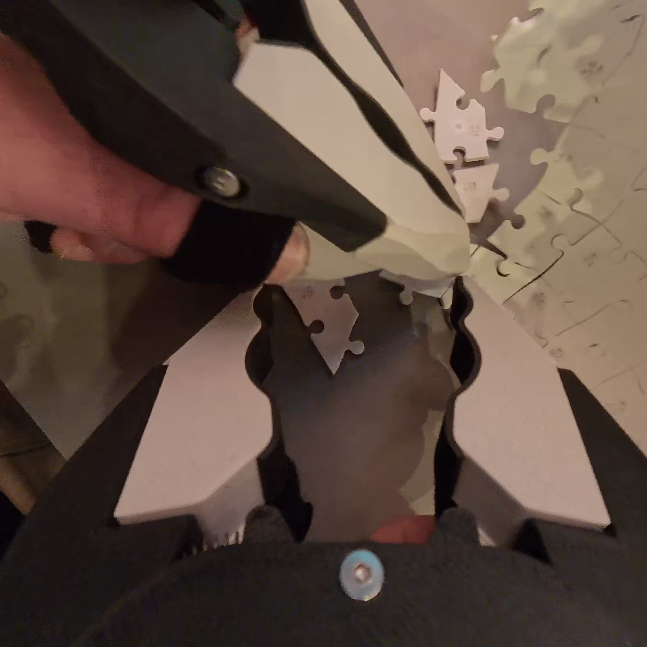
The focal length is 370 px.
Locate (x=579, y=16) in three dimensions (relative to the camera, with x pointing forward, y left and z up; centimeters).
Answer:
(8.4, -6.3, 7.5)

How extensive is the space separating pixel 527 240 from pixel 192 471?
0.14 metres

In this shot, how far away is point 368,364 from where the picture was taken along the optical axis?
148mm

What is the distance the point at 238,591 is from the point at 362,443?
0.10 meters

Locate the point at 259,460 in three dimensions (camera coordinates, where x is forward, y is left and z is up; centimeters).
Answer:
(7.1, 1.1, -2.5)

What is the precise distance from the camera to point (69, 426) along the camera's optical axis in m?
0.16

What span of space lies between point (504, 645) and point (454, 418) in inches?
1.51

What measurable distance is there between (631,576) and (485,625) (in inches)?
0.99

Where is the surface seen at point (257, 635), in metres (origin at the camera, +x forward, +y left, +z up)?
(0.046, 0.007, -0.037)

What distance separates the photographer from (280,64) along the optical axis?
72 millimetres

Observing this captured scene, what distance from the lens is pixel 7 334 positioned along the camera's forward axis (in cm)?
16.2

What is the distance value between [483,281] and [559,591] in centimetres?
11.8

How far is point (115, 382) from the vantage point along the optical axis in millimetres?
156

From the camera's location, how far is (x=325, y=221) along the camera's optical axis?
0.251 ft

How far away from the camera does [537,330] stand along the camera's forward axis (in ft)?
0.45

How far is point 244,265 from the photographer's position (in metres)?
0.09

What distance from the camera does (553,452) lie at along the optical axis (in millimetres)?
67
